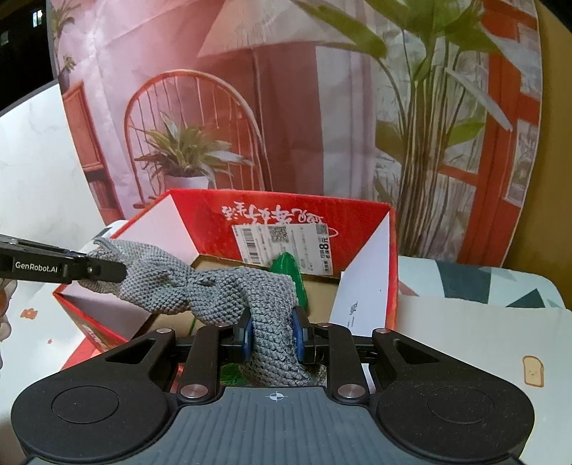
**Question:** Hey, which is nearer the camera, the surface at column 143, row 37 or the surface at column 338, row 66?
**Answer:** The surface at column 338, row 66.

**Question:** What's the as-the-crow-flies distance from the surface at column 143, row 37 to the surface at column 147, row 396 (centimetres)?
**Answer:** 67.5 cm.

**Question:** Tell me the distance from the viewpoint to the surface at column 147, row 396. [centimetres]
**Answer:** 5.0 cm.

